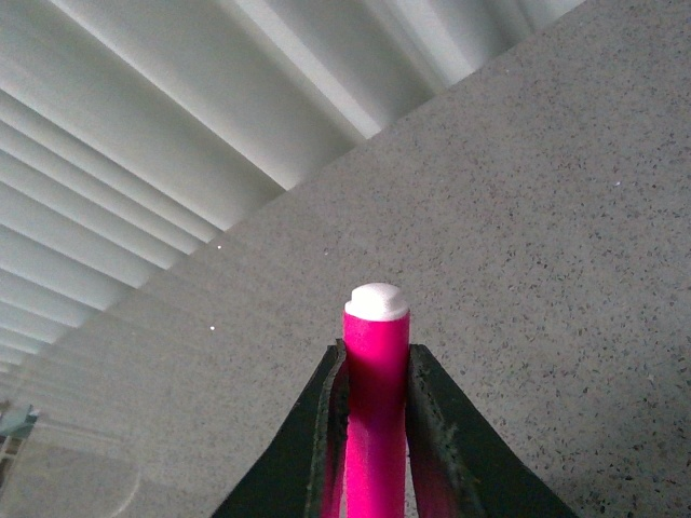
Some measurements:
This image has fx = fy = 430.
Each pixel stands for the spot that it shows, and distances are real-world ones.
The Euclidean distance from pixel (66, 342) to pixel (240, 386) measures 27.3 inches.
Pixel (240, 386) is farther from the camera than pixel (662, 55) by 5.1 inches.
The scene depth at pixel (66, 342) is 35.5 inches.
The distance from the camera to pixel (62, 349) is 35.4 inches.
